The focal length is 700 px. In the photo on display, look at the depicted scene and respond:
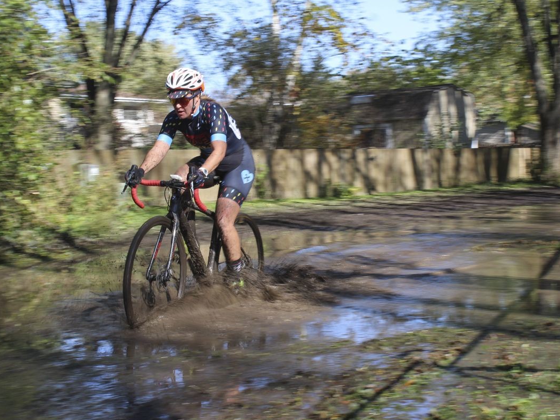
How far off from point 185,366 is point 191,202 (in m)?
1.98

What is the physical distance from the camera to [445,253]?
9.21 metres

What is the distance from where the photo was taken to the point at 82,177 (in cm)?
1123

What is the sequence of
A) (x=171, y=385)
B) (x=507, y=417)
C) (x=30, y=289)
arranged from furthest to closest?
(x=30, y=289) → (x=171, y=385) → (x=507, y=417)

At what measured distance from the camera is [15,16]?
30.3 ft

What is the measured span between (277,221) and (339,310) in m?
7.79

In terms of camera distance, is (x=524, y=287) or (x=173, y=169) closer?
(x=524, y=287)

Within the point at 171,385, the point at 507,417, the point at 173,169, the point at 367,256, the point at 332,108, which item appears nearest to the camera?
the point at 507,417

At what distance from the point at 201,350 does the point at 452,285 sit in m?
3.08

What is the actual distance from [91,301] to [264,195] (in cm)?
1209

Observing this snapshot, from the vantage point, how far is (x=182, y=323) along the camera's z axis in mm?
5566

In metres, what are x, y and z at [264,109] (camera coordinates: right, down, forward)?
(-0.46, -2.89, 20.28)

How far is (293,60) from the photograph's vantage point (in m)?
19.9

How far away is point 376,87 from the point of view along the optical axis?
32555 mm

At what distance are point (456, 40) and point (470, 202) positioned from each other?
67.0 ft

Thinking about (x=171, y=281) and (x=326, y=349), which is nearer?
(x=326, y=349)

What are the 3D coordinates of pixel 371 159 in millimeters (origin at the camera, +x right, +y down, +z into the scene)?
(2917, -1628, 22481)

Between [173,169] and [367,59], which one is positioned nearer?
[173,169]

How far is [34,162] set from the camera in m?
9.19

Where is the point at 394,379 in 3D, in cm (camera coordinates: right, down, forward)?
(66, 97, 404)

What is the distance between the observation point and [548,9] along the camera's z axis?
2788 centimetres

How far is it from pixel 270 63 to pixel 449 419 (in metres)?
17.1

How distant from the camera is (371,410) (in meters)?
3.58
